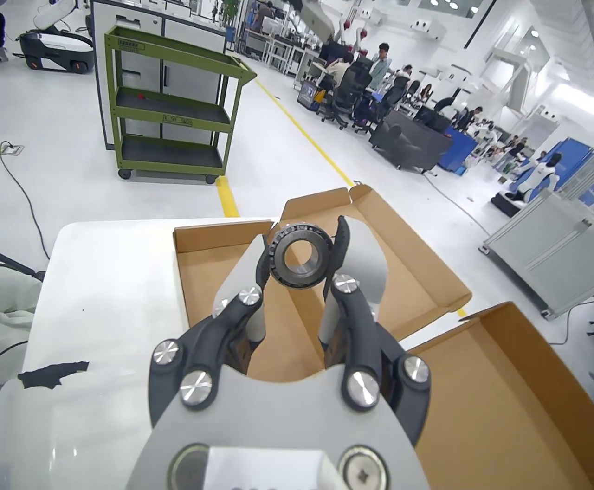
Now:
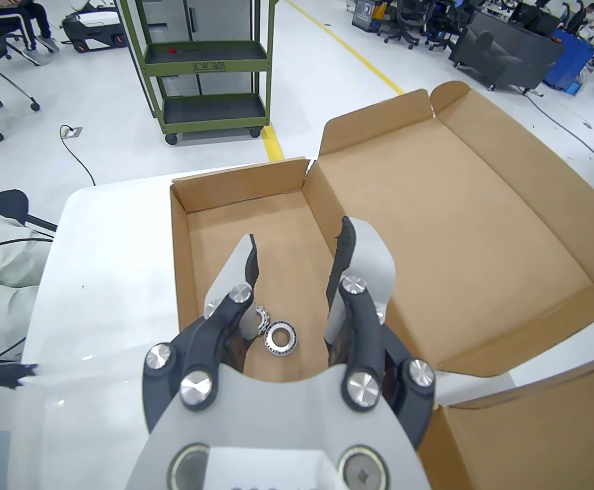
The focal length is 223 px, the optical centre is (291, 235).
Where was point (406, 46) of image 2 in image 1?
[338, 127]
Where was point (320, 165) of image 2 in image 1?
[281, 226]
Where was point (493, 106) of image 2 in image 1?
[384, 202]
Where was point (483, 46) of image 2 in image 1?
[394, 136]
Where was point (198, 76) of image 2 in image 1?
[162, 123]
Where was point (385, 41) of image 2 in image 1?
[322, 120]
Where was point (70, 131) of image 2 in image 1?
[10, 148]
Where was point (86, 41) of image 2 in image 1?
[42, 59]
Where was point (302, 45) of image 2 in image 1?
[256, 110]
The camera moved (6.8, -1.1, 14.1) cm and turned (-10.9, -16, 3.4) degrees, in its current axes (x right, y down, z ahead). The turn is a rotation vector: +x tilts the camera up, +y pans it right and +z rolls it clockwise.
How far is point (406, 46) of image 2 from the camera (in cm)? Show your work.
Match in image 1: (338, 127)
Lens distortion: too large to triangulate
Depth by eye ≈ 264.3 cm
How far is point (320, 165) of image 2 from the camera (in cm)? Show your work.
Match in image 1: (281, 226)
Lens distortion: small
Without the rotation = (281, 226) rotated by (10.9, 16, -3.4) degrees = (343, 180)
Shift in x = 343 - 320 = 23 px
Pixels from centre = 343 - 291 = 52 px
Depth = (focal length × move right - pixels from centre × move ahead) / shift = (223 × 6.8 - 52 × 14.1) / 23 = (1516.4 - 733.2) / 23 = 783.2 / 23 = 34.1 cm
